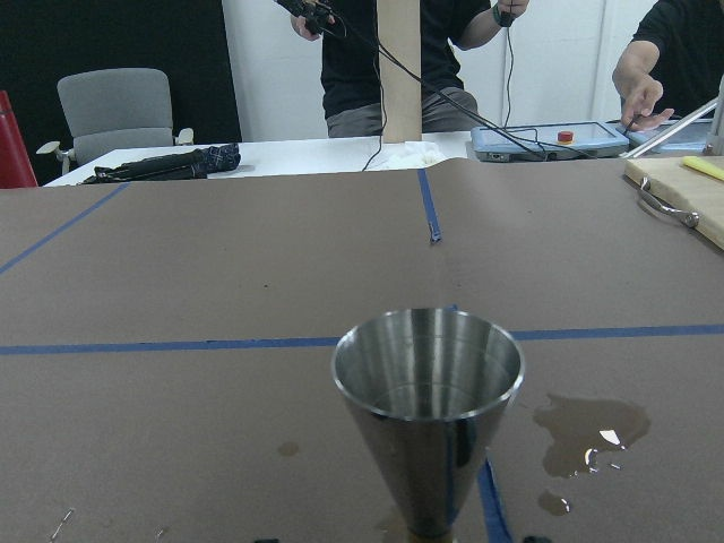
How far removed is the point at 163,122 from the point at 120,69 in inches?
10.55

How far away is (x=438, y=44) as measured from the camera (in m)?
1.486

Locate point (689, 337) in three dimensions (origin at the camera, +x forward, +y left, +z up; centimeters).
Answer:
(32.9, -20.5, -4.0)

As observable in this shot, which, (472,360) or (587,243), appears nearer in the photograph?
(472,360)

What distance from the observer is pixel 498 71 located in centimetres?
243.0

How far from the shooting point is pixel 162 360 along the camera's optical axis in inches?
13.51

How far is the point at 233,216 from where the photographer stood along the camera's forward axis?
22.90 inches

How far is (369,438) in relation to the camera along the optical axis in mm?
128

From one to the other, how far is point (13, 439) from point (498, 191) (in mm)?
500

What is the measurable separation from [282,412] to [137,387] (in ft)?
0.318

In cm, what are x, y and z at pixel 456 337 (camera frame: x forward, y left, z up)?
(14.8, -2.6, -1.8)

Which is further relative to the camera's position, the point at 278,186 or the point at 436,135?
the point at 436,135

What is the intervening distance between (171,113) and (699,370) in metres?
2.381

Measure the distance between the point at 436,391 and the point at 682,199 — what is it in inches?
17.97

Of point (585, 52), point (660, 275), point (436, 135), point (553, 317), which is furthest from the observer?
point (585, 52)

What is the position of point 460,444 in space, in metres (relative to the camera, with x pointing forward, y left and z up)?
(0.119, -0.022, -0.039)

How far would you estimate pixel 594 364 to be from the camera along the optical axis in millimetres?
311

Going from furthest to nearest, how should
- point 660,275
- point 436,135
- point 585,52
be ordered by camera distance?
point 585,52 → point 436,135 → point 660,275

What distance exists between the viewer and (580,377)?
0.989 feet

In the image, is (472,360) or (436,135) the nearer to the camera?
(472,360)

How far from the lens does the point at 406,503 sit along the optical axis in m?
0.142

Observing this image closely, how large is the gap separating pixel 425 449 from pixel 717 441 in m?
0.210

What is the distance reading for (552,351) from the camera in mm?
325
